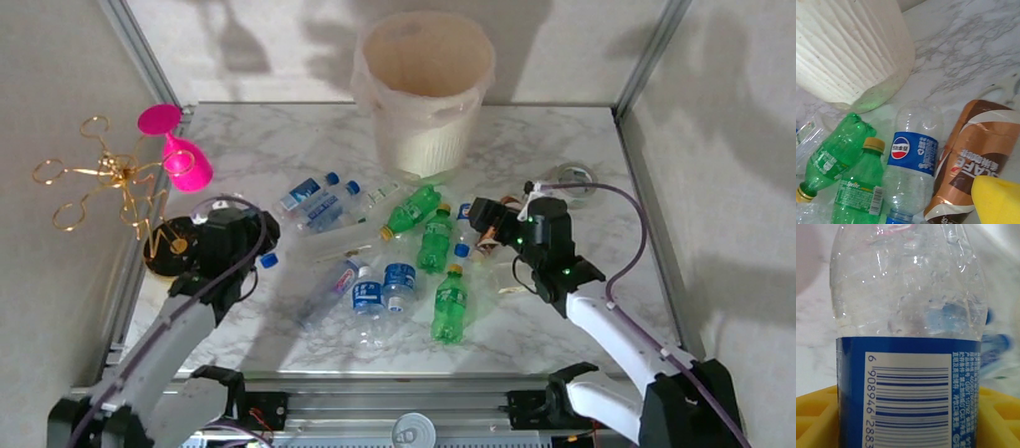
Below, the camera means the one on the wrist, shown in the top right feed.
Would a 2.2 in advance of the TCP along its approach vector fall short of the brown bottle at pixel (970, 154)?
Yes
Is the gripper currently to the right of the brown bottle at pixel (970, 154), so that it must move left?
No
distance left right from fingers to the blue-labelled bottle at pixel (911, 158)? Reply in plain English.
The lateral move that lines the hand up with the blue-labelled bottle at pixel (911, 158) is 3.2 cm right.
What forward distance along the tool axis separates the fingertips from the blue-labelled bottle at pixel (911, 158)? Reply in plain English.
Looking down the gripper's axis, the fingertips are behind the blue-labelled bottle at pixel (911, 158) by 9.3 cm.
